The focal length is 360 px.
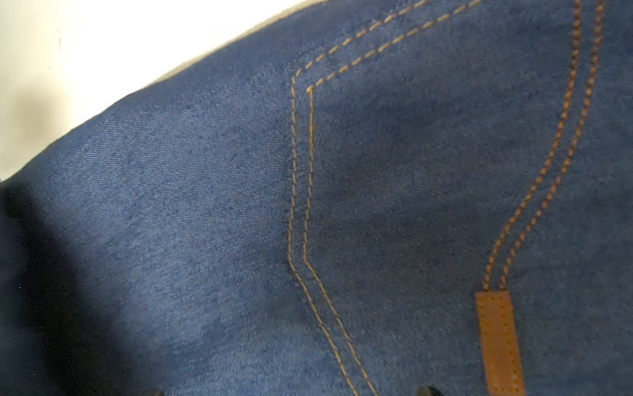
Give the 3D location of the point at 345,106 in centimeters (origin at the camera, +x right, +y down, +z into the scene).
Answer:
(0.9, -2.9, 12.4)

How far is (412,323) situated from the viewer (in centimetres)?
12.5

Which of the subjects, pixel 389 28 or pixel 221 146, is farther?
pixel 221 146

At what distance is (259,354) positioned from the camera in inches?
5.59

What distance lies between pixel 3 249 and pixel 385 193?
183mm

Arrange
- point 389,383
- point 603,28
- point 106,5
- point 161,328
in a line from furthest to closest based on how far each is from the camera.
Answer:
1. point 106,5
2. point 161,328
3. point 389,383
4. point 603,28

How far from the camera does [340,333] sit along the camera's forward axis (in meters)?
0.132

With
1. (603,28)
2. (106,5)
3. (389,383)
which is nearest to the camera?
(603,28)

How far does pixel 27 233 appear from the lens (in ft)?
0.601

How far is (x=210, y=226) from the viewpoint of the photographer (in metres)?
0.148

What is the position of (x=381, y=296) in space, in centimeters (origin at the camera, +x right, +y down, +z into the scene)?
(2.3, 3.3, 12.9)

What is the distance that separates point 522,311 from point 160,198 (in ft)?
0.454

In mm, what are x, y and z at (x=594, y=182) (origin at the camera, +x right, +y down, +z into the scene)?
(80, -4, 112)

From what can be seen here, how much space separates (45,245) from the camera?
0.587 ft

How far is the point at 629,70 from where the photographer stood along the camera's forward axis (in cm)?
10.5

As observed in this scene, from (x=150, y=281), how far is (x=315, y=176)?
0.092 m

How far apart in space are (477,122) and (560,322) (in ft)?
0.201

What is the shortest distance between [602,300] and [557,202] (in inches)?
1.10

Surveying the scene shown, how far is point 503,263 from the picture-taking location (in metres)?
0.119

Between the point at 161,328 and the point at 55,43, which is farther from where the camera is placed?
the point at 55,43

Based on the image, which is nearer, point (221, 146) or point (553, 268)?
point (553, 268)

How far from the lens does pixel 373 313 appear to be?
12.9cm

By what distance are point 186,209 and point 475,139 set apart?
0.366 feet
